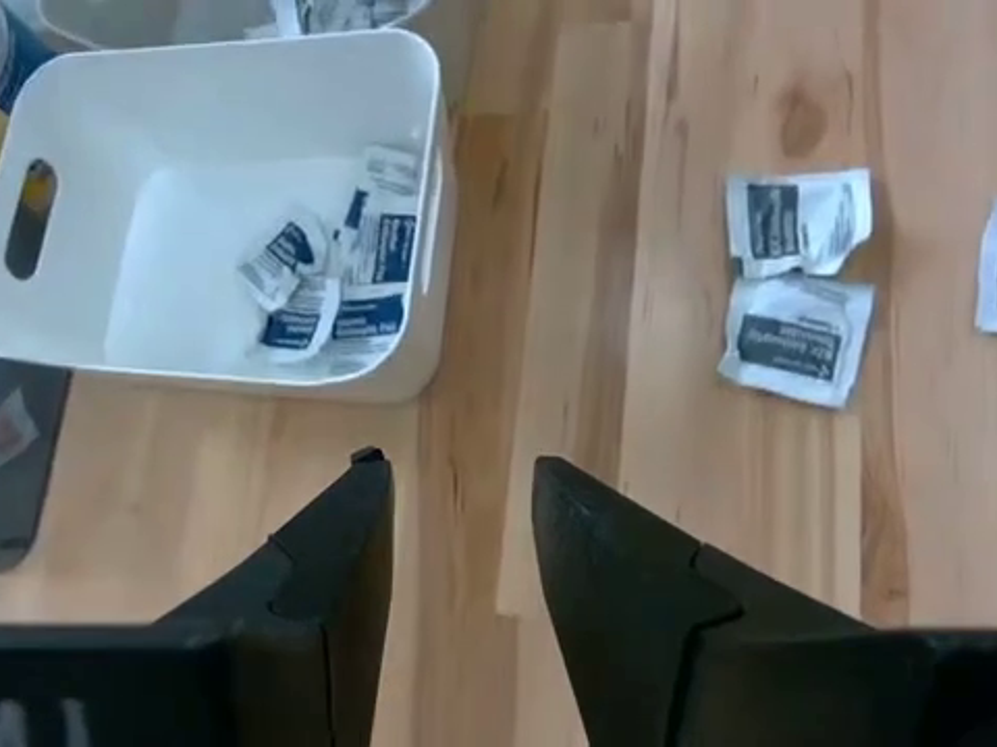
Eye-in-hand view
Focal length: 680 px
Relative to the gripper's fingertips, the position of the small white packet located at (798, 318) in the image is higher.
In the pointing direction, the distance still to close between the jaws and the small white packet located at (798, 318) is 163 millimeters.
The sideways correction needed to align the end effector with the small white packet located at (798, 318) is 143 millimeters right.
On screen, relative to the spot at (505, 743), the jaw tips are higher.
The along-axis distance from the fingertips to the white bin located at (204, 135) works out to 261 millimeters.
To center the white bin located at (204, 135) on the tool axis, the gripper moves 116 millimeters left and 55 millimeters up.
